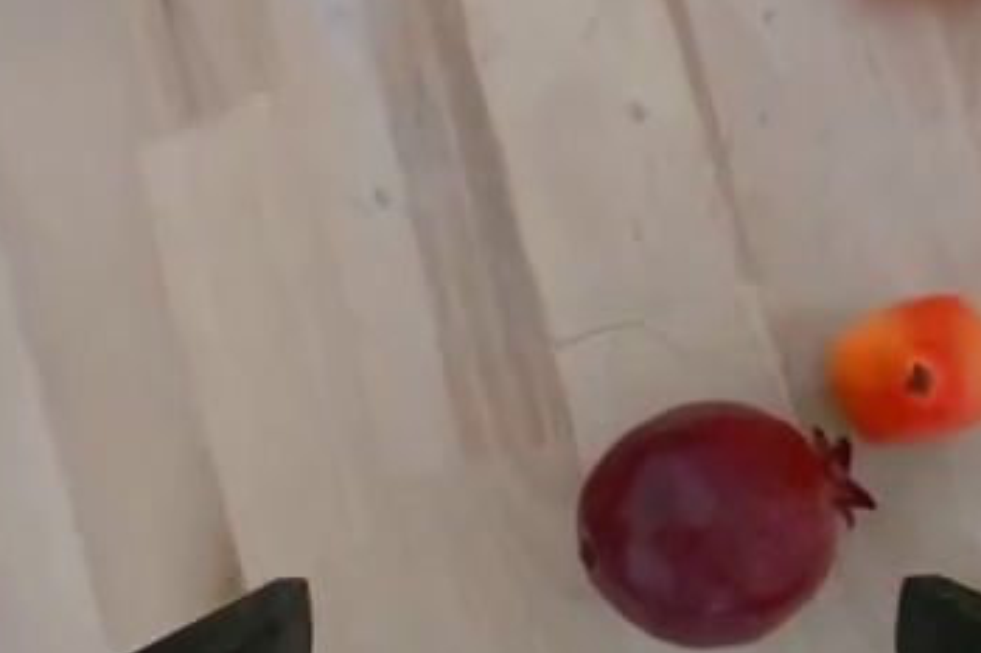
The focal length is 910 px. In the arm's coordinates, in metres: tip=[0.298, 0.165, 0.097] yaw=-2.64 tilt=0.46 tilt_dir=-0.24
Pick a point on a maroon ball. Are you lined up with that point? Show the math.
Maroon ball: at (716, 522)
Spot straight below the gripper: (677, 548)
Gap right in the image ≈ 0.006 m
Gap up in the image ≈ 0.005 m
Image right, in the arm's axes = (cos(yaw), sin(yaw)) = (cos(-2.64), sin(-2.64)) = (-0.877, -0.481)
Image up, in the arm's axes = (-sin(yaw), cos(yaw)) = (0.481, -0.877)
Move = gap right × image right + gap up × image up = 0.006 × (-0.877, -0.481) + 0.005 × (0.481, -0.877) = (-0.003, -0.007) m
New position = tip + move = (0.298, 0.165) + (-0.003, -0.007) = (0.295, 0.158) m
Distance to move = √((-0.003)² + (-0.007)²) = 0.008 m
Lined up (within 0.02 m)? 0.008 < 0.02, so yes
